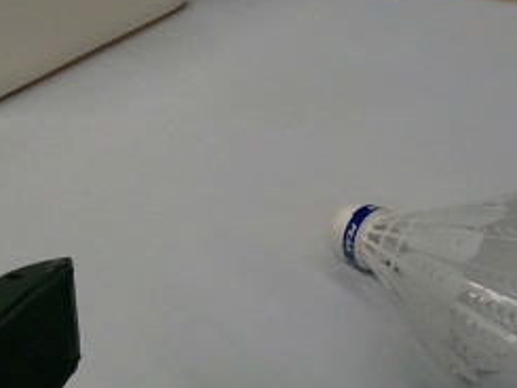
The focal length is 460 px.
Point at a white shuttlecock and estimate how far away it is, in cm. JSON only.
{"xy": [454, 256], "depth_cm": 13.1}
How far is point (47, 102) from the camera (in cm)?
34.1
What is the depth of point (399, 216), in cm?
17.0
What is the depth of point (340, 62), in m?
0.315
